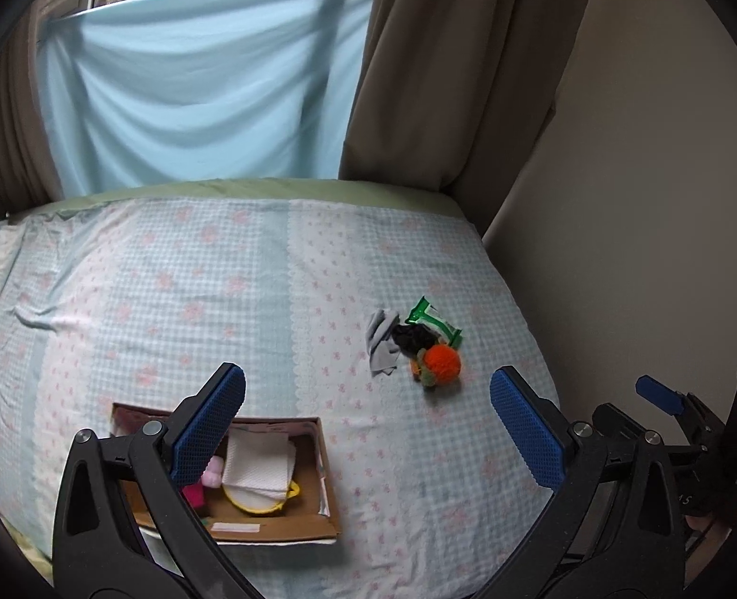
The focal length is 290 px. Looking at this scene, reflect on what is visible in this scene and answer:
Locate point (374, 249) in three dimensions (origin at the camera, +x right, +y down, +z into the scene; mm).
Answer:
(15, -119, 685)

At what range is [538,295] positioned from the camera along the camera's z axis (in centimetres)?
78.9

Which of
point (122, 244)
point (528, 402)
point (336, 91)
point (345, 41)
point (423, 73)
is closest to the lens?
point (528, 402)

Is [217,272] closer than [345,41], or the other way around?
[217,272]

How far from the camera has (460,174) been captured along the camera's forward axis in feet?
2.804

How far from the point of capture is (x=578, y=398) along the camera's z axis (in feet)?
2.036

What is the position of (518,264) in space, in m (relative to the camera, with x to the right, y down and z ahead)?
(0.492, -0.109, 0.868)

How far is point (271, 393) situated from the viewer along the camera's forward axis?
456 millimetres

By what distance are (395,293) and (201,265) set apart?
0.427m

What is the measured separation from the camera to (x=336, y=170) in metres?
1.010

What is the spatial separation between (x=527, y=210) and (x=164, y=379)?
3.422 ft

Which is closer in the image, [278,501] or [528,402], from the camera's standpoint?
[528,402]

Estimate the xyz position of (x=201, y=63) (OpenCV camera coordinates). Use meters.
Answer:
(-0.518, -0.712, 0.559)

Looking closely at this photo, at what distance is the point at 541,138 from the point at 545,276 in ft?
1.414

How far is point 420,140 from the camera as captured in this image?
73.7 centimetres

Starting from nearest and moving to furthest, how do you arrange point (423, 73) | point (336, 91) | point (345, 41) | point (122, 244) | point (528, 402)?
1. point (528, 402)
2. point (122, 244)
3. point (423, 73)
4. point (345, 41)
5. point (336, 91)

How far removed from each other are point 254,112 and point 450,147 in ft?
2.105

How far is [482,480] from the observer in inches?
16.50

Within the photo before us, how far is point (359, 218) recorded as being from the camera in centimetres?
73.1

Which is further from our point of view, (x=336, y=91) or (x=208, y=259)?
(x=336, y=91)

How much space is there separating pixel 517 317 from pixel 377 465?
474mm

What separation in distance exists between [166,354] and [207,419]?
475mm

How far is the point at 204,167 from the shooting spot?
87.1cm
